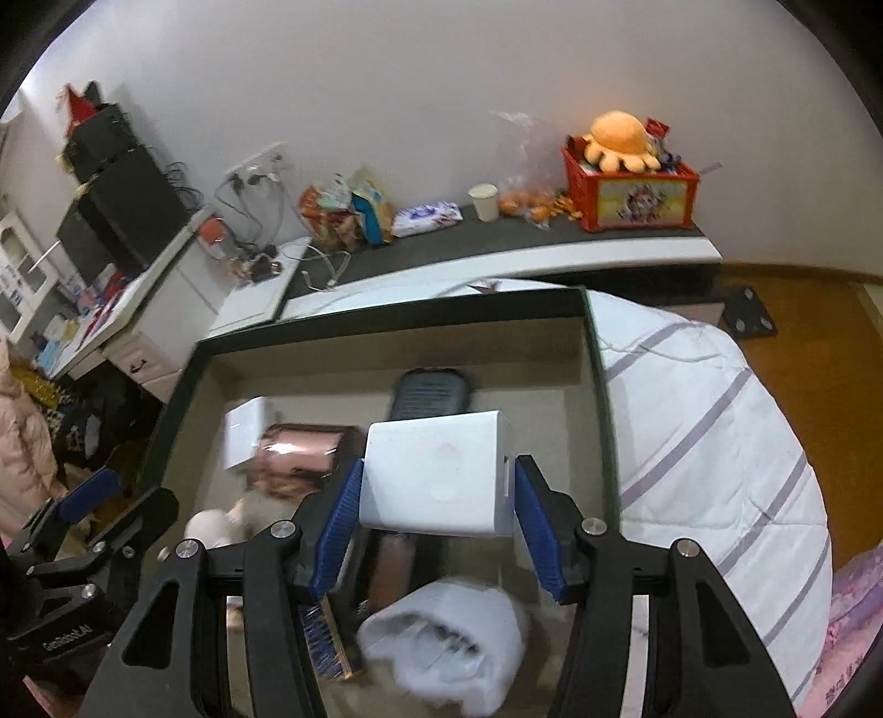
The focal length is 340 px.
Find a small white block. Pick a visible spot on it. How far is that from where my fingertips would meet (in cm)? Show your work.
Where the fingertips would meet: pixel (438, 472), depth ≈ 12.9 cm
Small white block: pixel (440, 474), depth ≈ 10.1 cm
Ahead = object depth − fingertip depth = 10.1 − 12.9 = -2.8 cm
Right of the fingertips ≈ 0.0 cm
Down from the fingertips ≈ -0.7 cm
Straight-line distance = √(ahead² + right² + down²) = √((-2.8)² + 0.0² + (-0.7)²) = 2.9 cm
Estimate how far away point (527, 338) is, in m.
0.175
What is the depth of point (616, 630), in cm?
4.3
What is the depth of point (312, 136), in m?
0.739
